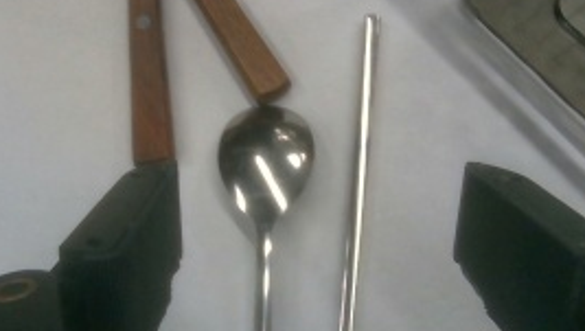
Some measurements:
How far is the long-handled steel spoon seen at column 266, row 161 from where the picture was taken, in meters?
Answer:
0.180 m
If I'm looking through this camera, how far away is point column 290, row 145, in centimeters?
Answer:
18.4 cm
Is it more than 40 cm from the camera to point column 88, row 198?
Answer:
No
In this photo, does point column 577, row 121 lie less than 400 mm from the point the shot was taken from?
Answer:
Yes
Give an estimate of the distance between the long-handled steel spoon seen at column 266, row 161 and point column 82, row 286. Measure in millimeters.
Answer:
117 mm
